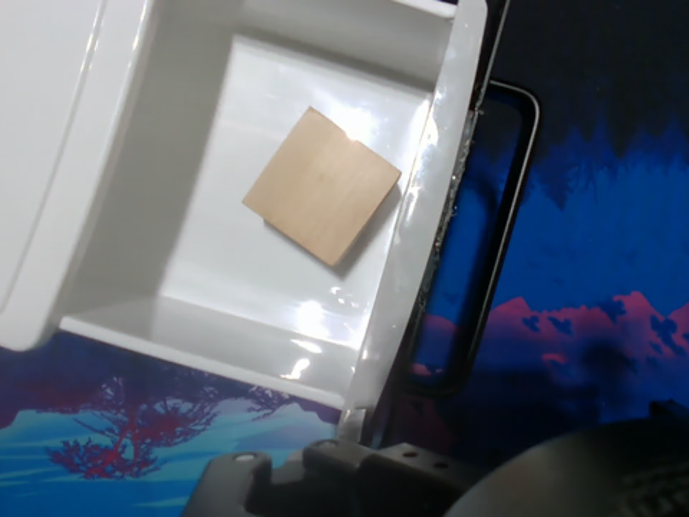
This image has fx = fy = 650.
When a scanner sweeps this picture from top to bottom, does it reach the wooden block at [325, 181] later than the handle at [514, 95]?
yes
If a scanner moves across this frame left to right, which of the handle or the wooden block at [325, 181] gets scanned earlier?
the wooden block
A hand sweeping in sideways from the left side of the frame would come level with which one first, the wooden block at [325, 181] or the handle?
the wooden block
